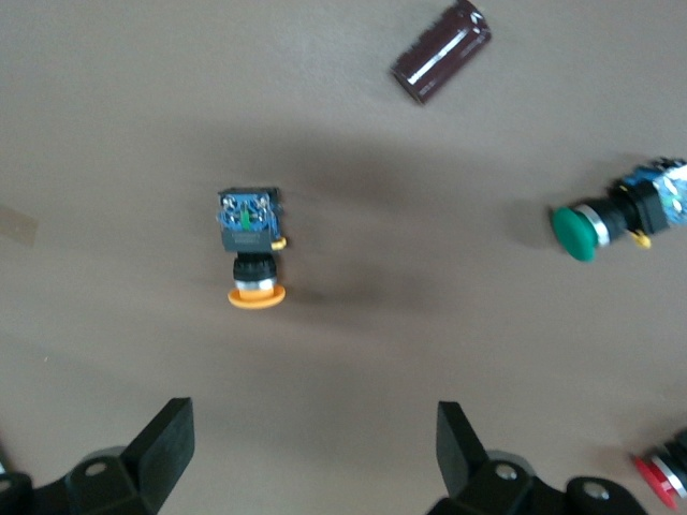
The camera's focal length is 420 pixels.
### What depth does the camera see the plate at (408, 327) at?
This image doesn't seem to have a plate in it.

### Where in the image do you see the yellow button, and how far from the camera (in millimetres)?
(254, 252), 270 millimetres

